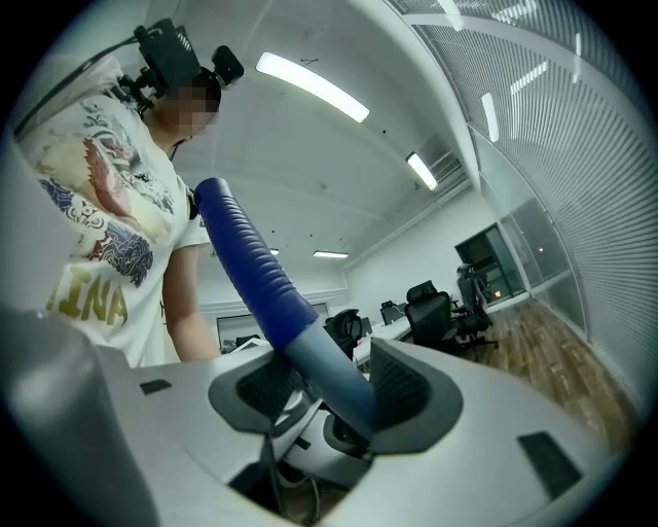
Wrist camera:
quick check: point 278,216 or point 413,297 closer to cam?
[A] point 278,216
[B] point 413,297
B
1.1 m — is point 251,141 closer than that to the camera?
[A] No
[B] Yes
A
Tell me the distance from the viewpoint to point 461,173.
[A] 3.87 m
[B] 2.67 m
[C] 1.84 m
B
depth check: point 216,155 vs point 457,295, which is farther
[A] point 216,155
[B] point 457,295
B
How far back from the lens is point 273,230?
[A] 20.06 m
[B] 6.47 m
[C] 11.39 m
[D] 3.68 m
D
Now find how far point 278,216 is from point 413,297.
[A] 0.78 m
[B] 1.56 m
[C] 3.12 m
C
